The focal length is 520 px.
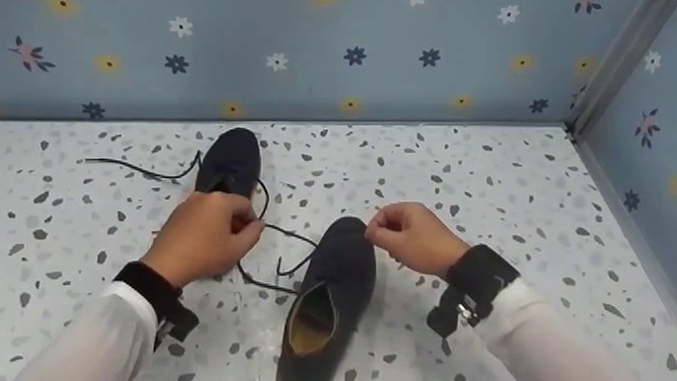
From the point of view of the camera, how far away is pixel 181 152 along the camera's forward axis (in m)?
0.850

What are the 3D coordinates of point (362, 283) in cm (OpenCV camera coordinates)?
(3.1, 12.1, 68.5)

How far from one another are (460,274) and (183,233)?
0.293 m

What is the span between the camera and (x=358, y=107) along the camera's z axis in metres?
0.957

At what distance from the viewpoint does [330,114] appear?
95.4 cm

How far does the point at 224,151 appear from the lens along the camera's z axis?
2.599 ft

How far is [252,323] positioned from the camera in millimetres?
685

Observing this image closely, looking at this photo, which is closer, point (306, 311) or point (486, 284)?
point (486, 284)

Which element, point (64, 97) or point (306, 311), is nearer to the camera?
point (306, 311)

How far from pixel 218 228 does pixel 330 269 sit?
172mm

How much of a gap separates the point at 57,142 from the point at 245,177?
340 millimetres

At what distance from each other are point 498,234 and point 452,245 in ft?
0.924

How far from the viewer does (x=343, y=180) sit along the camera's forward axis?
860 mm

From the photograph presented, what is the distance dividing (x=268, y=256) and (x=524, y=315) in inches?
14.42

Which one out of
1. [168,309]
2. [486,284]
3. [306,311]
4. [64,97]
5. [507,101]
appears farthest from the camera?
[507,101]

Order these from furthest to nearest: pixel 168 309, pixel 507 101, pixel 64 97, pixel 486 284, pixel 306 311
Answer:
pixel 507 101
pixel 64 97
pixel 306 311
pixel 486 284
pixel 168 309

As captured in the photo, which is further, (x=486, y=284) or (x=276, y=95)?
(x=276, y=95)

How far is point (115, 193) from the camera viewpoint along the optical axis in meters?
0.780

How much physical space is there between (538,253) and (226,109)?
0.571 m

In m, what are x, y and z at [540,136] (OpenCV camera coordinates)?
(0.381, -0.102, 0.992)

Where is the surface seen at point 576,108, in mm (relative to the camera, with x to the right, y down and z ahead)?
(469, -162, 1035)

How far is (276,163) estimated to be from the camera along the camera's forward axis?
2.823ft

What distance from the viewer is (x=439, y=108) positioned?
990 mm
